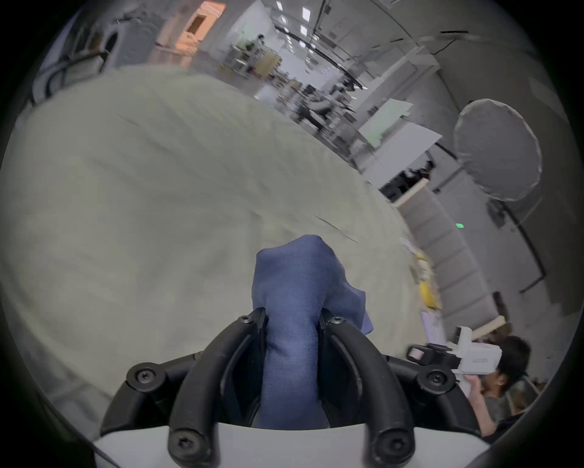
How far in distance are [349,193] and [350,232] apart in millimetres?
268

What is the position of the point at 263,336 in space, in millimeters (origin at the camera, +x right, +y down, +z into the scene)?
(-16, 56, 84)

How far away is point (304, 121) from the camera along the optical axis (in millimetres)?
2917

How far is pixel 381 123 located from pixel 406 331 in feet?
14.401

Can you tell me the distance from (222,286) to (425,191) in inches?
59.68

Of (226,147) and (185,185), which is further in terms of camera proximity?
(226,147)

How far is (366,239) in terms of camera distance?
0.514 metres

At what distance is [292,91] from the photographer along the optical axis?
15.098 feet

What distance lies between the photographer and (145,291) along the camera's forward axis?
127 mm

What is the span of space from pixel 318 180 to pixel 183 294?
1.599ft

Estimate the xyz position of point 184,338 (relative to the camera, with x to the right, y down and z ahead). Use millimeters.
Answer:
(-106, 102, 128)

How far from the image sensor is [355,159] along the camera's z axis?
398.6cm

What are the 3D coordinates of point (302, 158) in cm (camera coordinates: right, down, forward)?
(3.5, -26.0, 55.9)

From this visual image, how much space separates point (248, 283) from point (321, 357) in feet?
0.485

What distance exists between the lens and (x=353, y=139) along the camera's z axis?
183.32 inches

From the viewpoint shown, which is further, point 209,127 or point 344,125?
point 344,125

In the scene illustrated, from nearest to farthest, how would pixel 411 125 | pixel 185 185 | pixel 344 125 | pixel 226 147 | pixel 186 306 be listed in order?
1. pixel 186 306
2. pixel 185 185
3. pixel 226 147
4. pixel 411 125
5. pixel 344 125

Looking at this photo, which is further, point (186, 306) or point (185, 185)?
point (185, 185)

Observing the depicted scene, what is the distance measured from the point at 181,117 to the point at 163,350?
451 millimetres

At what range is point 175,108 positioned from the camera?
295mm

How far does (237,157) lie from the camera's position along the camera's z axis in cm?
33.8

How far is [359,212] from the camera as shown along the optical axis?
2.011ft

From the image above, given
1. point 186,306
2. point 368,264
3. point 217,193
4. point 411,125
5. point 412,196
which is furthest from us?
point 411,125
